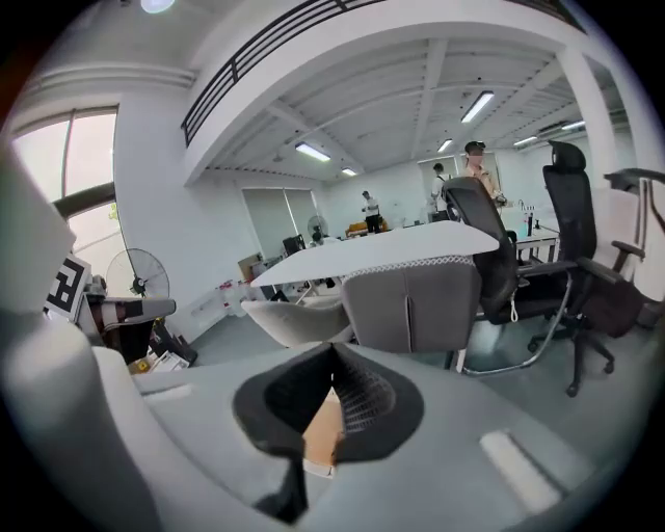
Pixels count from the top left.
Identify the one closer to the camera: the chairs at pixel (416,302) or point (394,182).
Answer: The chairs at pixel (416,302).
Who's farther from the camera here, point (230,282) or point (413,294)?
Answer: Point (230,282).
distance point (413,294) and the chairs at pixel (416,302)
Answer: 0.03 meters.
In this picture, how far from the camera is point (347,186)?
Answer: 5.73 meters.
